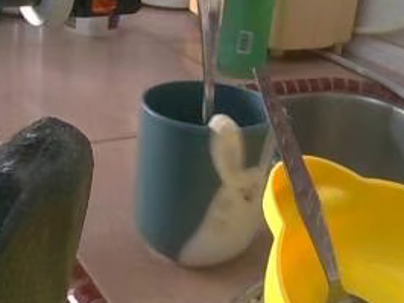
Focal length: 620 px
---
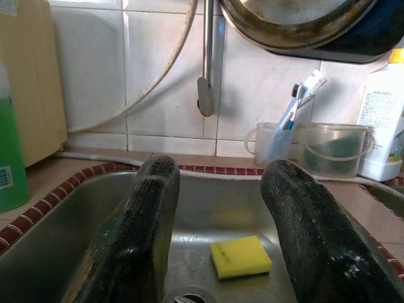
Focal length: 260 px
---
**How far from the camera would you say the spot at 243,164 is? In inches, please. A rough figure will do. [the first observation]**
13

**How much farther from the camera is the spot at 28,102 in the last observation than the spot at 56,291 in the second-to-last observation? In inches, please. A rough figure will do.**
12

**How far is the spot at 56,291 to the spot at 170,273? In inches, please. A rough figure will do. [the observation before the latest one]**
11

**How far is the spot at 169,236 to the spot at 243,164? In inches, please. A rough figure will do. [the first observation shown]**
3

